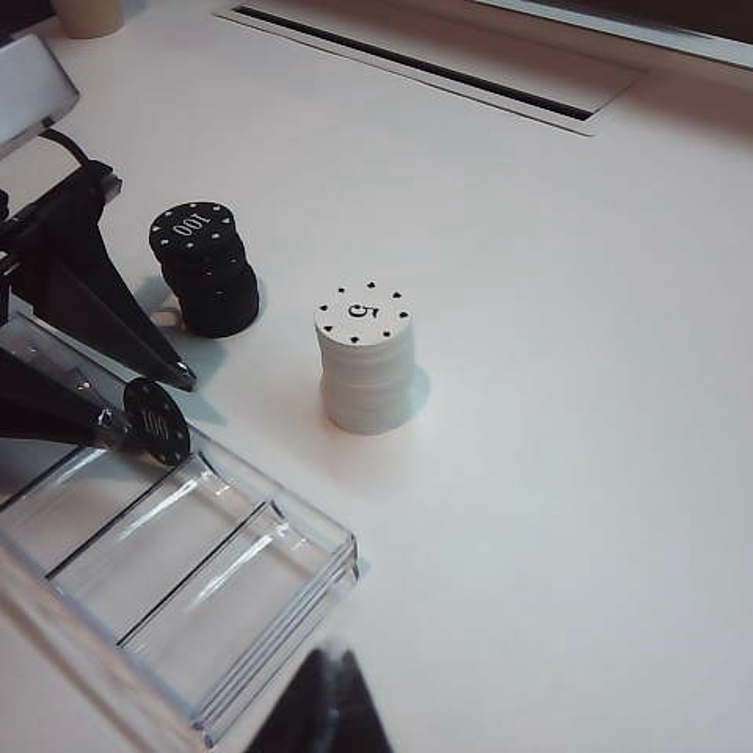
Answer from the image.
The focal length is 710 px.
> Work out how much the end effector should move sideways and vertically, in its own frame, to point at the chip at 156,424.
left 9.0 cm / down 8.2 cm
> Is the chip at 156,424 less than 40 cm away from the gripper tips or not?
yes
